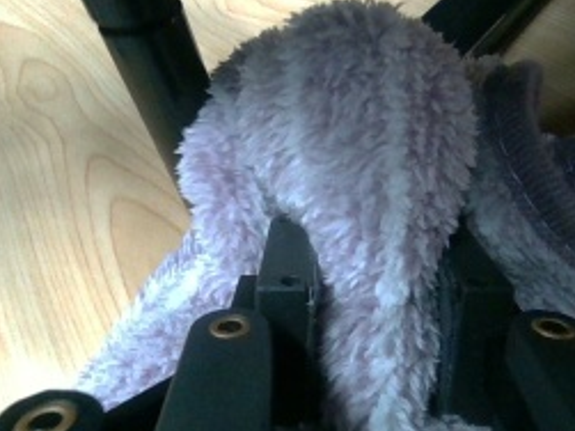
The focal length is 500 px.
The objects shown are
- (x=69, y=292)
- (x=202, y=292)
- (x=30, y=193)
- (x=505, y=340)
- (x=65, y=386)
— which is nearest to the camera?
(x=505, y=340)

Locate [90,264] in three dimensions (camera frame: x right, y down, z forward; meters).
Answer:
(-0.062, 0.016, 0.159)

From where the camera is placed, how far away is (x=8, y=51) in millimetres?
265

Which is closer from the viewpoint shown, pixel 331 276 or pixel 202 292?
pixel 331 276

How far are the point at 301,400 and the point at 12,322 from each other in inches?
4.35

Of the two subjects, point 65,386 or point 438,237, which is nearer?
point 438,237

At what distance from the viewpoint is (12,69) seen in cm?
25.1

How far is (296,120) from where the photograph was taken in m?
0.092

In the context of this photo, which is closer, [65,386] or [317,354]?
[317,354]

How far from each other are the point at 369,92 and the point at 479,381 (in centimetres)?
5.2

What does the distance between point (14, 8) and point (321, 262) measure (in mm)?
297

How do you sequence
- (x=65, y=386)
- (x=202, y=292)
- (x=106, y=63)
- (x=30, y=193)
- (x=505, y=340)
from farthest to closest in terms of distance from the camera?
(x=106, y=63), (x=30, y=193), (x=65, y=386), (x=202, y=292), (x=505, y=340)

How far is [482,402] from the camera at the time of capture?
0.252 ft

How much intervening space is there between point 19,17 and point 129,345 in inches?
10.18

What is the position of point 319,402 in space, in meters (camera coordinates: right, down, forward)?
(0.005, 0.030, 0.080)

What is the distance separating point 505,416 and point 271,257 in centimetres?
4.3

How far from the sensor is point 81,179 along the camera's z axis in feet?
0.611

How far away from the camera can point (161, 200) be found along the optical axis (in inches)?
6.75

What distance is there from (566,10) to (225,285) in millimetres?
183

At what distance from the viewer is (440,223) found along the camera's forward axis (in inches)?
3.35

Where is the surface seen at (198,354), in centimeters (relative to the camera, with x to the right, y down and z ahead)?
(-1.2, 1.8, 6.5)

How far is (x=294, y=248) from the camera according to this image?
86 millimetres

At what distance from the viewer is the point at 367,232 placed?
0.084 m
